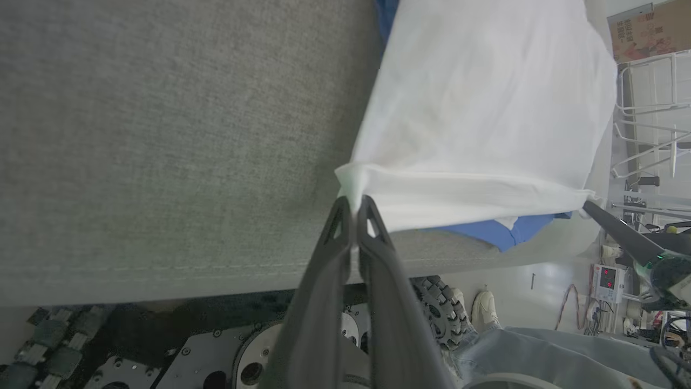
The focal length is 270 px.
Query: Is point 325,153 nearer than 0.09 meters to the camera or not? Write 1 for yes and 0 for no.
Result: 0
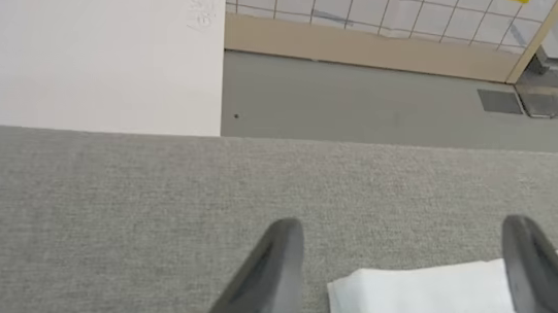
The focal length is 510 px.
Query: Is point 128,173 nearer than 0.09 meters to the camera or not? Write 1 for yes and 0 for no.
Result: 0
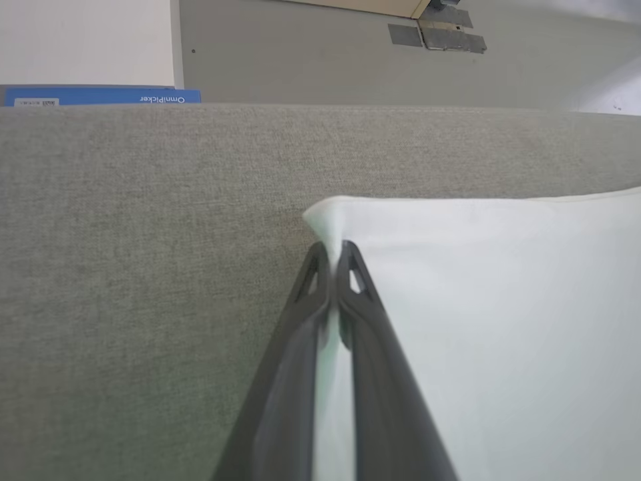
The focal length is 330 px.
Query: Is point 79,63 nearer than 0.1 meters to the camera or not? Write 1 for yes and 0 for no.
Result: 0
